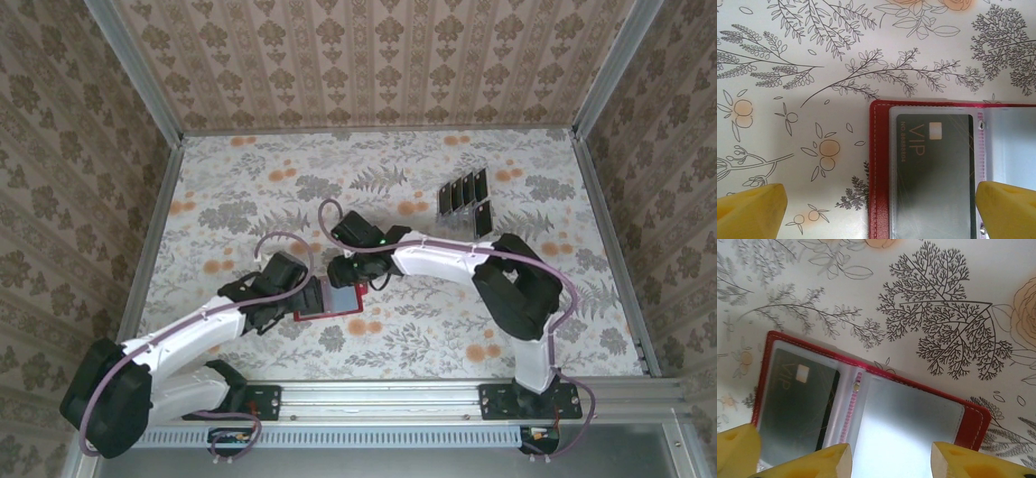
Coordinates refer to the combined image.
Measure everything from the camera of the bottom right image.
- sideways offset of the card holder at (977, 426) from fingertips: 5cm to the right
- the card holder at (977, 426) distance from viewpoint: 12cm
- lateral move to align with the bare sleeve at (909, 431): 1cm to the right
